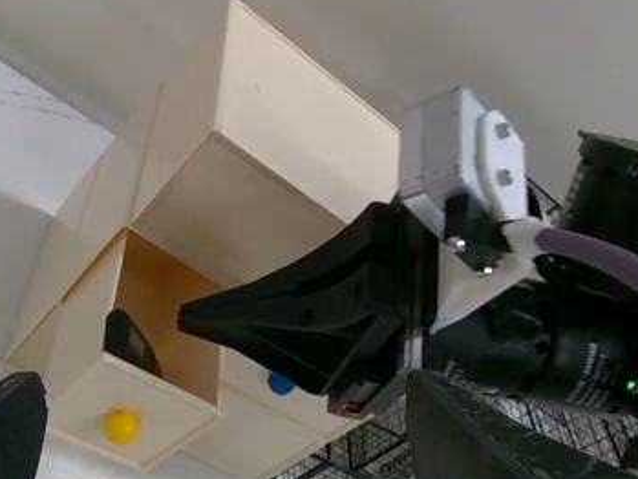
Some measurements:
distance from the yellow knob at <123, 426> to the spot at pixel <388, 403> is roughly 14 centimetres
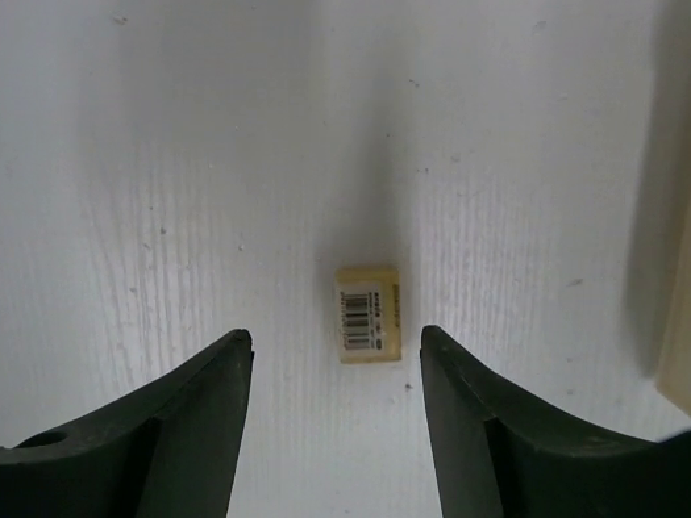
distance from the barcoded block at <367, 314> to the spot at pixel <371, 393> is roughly 4 centimetres
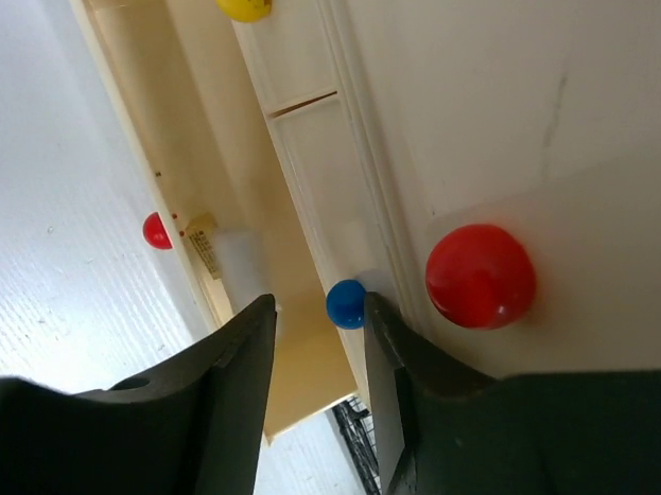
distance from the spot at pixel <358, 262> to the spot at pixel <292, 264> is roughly 12 centimetres
